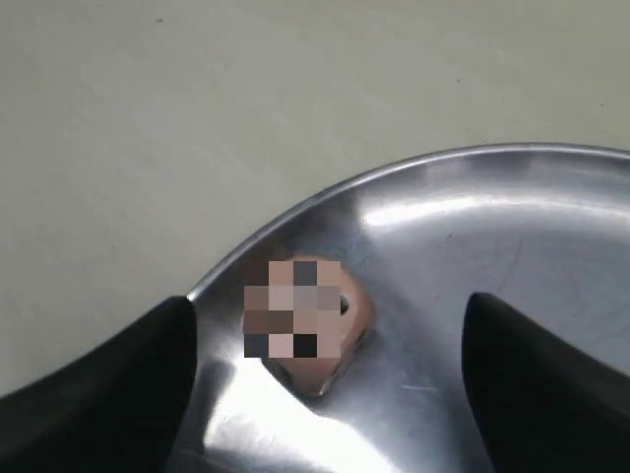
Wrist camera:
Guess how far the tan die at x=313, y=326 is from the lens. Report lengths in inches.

Roughly 5.1 inches from the viewpoint.

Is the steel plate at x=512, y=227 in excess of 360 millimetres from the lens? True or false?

False

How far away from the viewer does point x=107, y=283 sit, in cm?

The depth is 17.4 centimetres.

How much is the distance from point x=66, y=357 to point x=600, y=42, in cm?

It comes to 25.6 centimetres.

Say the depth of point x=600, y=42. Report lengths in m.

Approximately 0.226 metres.

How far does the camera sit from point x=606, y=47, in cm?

The depth is 22.4 centimetres.

